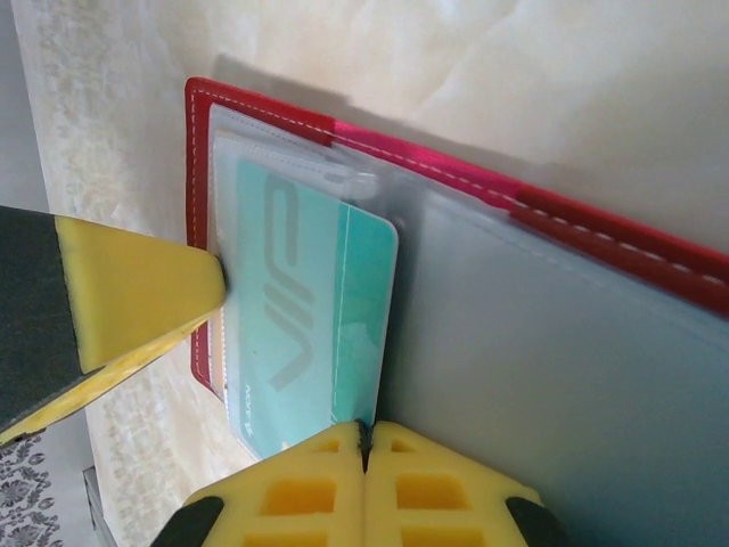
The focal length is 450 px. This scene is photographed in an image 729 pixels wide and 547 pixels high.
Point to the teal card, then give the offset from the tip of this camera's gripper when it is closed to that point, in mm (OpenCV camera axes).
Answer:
[302,309], offset (-15, -28, 8)

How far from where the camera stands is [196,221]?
5.47 inches

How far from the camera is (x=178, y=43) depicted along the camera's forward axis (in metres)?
0.146

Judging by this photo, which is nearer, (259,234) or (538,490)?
(538,490)

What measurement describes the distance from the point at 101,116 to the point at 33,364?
17.7cm

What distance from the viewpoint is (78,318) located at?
95 mm

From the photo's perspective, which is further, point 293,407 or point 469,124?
point 293,407

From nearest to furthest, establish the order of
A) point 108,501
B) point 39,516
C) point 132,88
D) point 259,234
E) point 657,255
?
1. point 657,255
2. point 259,234
3. point 132,88
4. point 108,501
5. point 39,516

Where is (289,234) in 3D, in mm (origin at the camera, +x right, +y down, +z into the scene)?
(-16, -10, 99)

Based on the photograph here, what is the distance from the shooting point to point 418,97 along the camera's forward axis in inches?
3.11

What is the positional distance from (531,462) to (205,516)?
51 millimetres

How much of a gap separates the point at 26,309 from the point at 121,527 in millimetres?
406

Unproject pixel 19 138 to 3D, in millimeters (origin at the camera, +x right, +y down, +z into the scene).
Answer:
(-345, -140, 443)

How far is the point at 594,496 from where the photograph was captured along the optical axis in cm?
6.7

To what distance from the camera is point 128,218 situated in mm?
221

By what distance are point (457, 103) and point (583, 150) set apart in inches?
0.89

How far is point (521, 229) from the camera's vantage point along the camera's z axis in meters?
0.068

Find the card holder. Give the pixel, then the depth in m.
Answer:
(592, 244), 0.061 m

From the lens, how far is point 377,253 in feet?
0.271
